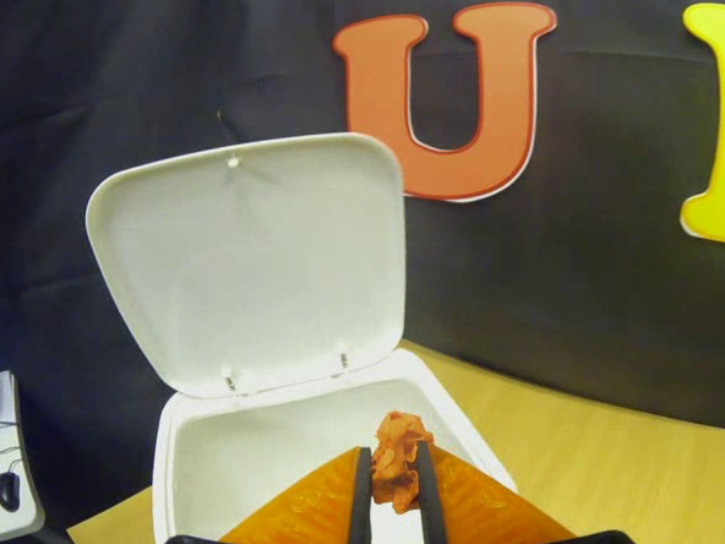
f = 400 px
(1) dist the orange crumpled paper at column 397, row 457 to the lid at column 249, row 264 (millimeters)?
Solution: About 161 millimeters
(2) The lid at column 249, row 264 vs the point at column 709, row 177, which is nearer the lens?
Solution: The lid at column 249, row 264
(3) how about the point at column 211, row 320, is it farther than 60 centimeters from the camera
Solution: No
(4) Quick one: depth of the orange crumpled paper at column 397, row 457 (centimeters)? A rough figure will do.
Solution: About 13 centimeters
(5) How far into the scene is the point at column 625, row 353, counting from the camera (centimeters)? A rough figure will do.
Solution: About 45 centimeters
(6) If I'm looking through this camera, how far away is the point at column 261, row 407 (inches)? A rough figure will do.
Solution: About 11 inches
